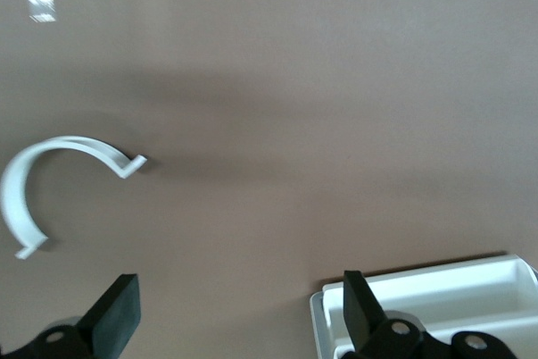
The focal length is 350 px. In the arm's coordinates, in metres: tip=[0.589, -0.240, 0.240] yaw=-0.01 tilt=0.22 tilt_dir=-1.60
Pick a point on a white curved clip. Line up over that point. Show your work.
White curved clip: pixel (19, 221)
Spot straight below the gripper: (256, 138)
Gap right in the image ≈ -0.287 m
Gap up in the image ≈ -0.094 m
Image right, in the arm's axes = (cos(yaw), sin(yaw)) = (cos(-0.01), sin(-0.01)) = (1.000, -0.010)
Image up, in the arm's axes = (-sin(yaw), cos(yaw)) = (0.010, 1.000)
Move = gap right × image right + gap up × image up = -0.287 × (1.000, -0.010) + (-0.094) × (0.010, 1.000) = (-0.288, -0.091) m
Target = tip + move = (0.589, -0.240) + (-0.288, -0.091) = (0.301, -0.331) m
Distance to move = √((-0.288)² + (-0.091)²) = 0.302 m
Lined up to begin with (within 0.02 m)? 0.302 ≥ 0.02, so no
